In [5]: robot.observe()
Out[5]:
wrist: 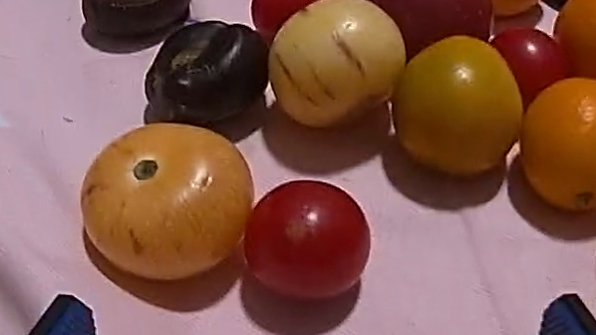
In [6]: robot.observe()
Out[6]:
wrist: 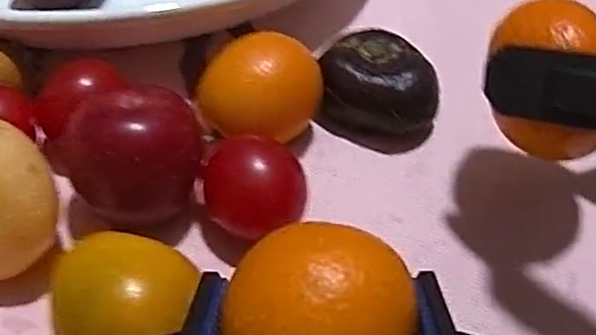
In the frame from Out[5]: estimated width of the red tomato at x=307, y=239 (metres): 0.03
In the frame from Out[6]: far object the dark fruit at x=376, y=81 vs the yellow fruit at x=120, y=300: dark fruit
